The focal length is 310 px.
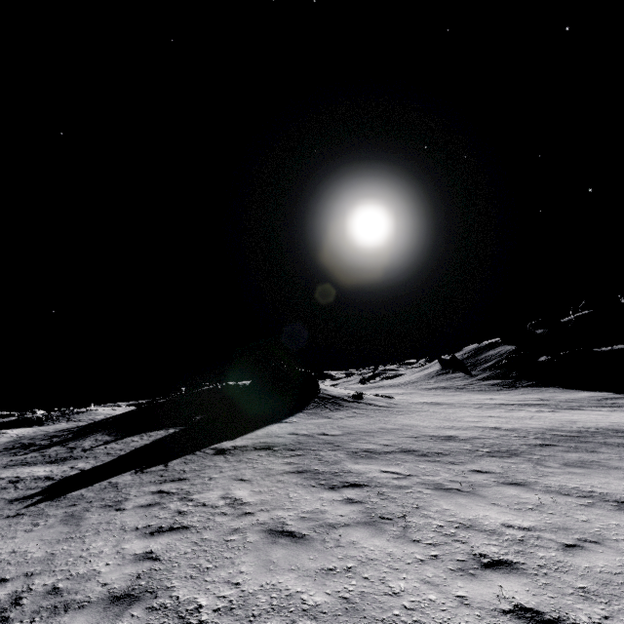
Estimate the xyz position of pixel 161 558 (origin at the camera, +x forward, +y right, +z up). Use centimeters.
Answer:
(538, -260, -425)

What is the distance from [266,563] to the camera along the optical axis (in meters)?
4.89

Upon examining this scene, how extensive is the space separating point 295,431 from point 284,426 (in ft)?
5.94

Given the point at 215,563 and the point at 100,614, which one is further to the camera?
the point at 215,563

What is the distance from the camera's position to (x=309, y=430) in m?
16.5

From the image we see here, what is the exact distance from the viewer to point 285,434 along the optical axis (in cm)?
1584

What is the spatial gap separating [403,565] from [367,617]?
1196 millimetres

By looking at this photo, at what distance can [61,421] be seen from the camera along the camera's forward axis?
4722 cm

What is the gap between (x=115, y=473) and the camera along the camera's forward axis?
39.5 feet

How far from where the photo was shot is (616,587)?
385cm

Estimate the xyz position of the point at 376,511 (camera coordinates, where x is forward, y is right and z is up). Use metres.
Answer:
(6.51, 1.35, -4.16)

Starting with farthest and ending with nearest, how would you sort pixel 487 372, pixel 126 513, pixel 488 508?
pixel 487 372 → pixel 126 513 → pixel 488 508

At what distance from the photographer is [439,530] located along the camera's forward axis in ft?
18.1

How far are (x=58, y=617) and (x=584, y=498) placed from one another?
945cm

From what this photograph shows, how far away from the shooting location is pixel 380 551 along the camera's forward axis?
197 inches

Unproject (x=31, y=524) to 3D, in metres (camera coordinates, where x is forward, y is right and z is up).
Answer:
(7.71, -6.93, -5.24)

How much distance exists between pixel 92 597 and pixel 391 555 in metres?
4.44

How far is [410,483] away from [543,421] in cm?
1357

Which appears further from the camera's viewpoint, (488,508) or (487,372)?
(487,372)

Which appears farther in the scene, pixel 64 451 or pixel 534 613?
pixel 64 451

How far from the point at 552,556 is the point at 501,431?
11216 millimetres

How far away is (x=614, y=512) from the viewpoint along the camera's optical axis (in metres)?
5.89

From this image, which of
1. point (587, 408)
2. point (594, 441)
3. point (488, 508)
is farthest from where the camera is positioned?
point (587, 408)
